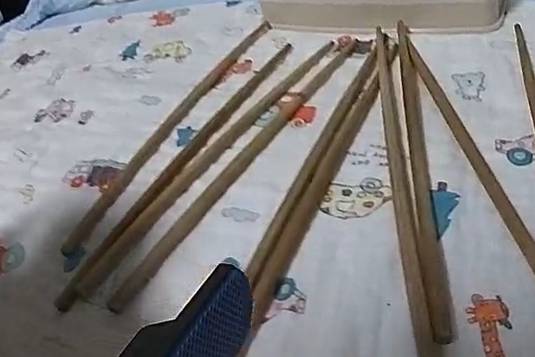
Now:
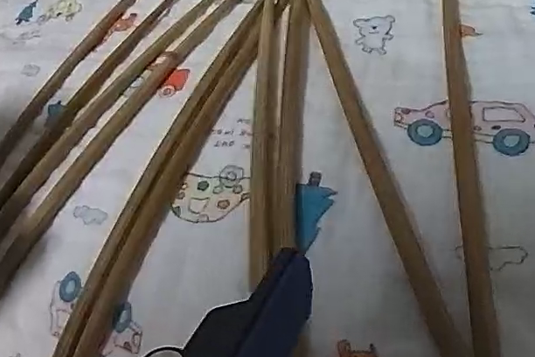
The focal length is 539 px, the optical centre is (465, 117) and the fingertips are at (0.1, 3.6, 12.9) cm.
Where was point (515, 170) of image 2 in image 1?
out of view
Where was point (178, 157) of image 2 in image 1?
[322, 171]
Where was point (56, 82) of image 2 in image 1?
[182, 111]
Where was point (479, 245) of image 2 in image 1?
out of view
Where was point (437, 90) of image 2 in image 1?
[524, 127]
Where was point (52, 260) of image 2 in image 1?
[205, 249]
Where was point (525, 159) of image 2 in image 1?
out of view
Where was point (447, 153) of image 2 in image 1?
out of view
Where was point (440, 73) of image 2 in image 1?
[525, 116]
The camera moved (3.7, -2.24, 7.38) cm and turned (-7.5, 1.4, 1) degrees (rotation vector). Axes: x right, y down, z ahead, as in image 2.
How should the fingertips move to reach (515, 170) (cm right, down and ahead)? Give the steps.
In image 1: out of view, so can't triangulate
Estimated depth ≈ 19.0 cm
Right of the camera = (x − centre x) × depth / focal length = (515 − 465) × 19.0 / 539 = 1.8 cm
Down from the camera = (y − centre y) × depth / focal length = (170 − 117) × 19.0 / 539 = 1.9 cm
From the fingertips = (right, down, depth) − fingertips = (1.8, 1.9, 19.0) − (0.1, 3.6, 12.9) = (1.7, -1.7, 6.1) cm
Between the fingers? no
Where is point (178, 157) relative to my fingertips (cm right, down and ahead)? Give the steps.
In image 1: (322, 171)
Lens distortion: too large to triangulate
Estimated depth ≈ 19.6 cm
Right of the camera ≈ -11.6 cm
Down from the camera ≈ 1.6 cm
From the fingertips = (right, down, depth) − fingertips = (-11.6, 1.6, 19.6) − (0.1, 3.6, 12.9) = (-11.7, -2.0, 6.7) cm
Between the fingers? no
